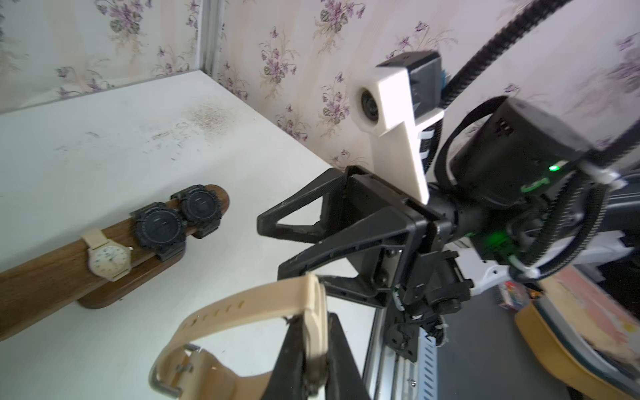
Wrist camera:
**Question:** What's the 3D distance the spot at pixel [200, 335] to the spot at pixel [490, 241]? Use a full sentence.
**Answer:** The real-world distance between the spot at pixel [200, 335] and the spot at pixel [490, 241] is approximately 24.6 cm.

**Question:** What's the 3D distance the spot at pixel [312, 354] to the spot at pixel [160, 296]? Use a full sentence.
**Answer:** The real-world distance between the spot at pixel [312, 354] and the spot at pixel [160, 296] is approximately 32.8 cm.

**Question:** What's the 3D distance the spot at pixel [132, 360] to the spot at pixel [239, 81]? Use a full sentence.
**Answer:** The real-world distance between the spot at pixel [132, 360] and the spot at pixel [239, 81] is approximately 70.2 cm.

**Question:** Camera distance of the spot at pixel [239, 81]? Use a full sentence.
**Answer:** The camera is separated from the spot at pixel [239, 81] by 72.4 cm.

